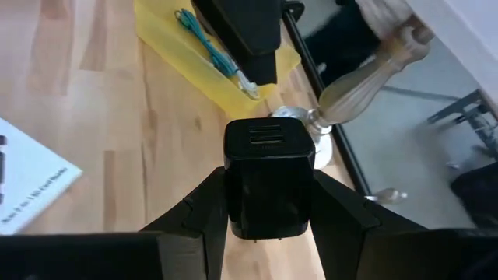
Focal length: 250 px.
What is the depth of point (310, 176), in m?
0.093
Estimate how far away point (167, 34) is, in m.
0.383
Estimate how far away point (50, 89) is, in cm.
32.4
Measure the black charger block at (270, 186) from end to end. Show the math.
Actual span ≈ 4.8 cm
Edges: (268, 117), (272, 238)
Span in the image = √((272 − 268)² + (238 − 117)²) = 121 px
